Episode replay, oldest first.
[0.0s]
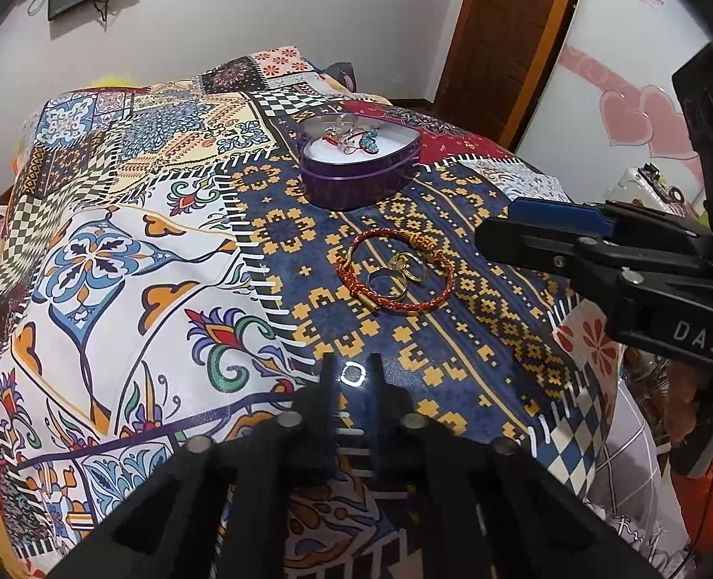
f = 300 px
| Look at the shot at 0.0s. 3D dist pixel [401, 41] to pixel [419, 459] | 81 in |
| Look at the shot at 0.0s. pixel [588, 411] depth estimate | 4 in |
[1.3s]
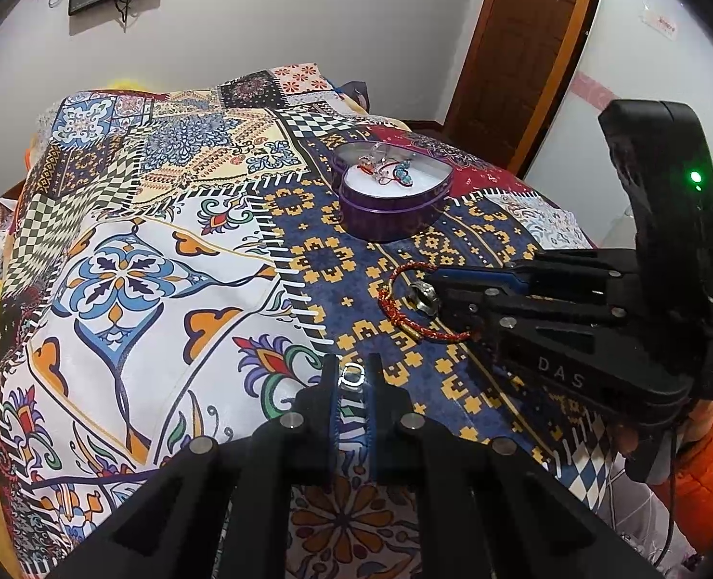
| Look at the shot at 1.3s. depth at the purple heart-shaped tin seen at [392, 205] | 7 in |
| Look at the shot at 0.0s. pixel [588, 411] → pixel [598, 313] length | 3 in |
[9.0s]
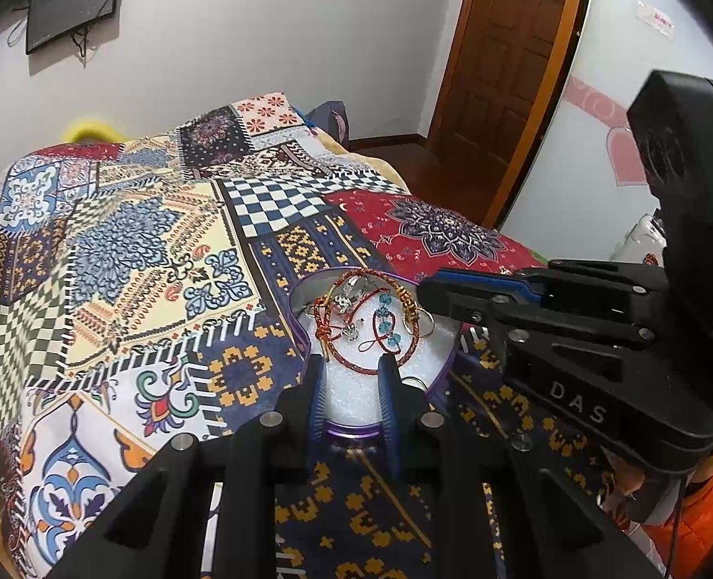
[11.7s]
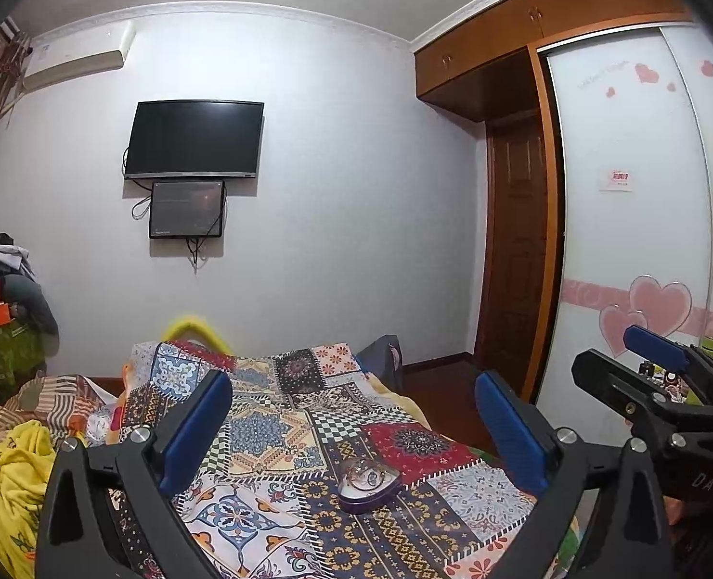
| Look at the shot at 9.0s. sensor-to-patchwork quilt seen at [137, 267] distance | 7 in |
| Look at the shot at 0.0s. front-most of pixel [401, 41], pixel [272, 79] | pixel [272, 79] |
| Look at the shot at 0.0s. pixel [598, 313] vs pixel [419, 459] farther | pixel [598, 313] |
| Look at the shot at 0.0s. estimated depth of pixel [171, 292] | 5 in |
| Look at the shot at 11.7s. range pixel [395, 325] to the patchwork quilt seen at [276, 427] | 60 in |
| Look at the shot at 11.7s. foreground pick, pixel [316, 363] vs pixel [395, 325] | pixel [316, 363] |
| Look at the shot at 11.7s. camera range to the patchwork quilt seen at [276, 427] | 21 in |
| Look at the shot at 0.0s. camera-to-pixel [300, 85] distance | 22 in |
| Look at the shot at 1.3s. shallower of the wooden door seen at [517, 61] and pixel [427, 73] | the wooden door seen at [517, 61] |
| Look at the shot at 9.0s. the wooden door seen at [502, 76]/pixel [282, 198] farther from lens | the wooden door seen at [502, 76] |
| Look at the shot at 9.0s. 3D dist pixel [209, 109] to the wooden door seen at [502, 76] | 62 in |
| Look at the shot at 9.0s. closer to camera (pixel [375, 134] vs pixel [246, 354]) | pixel [246, 354] |
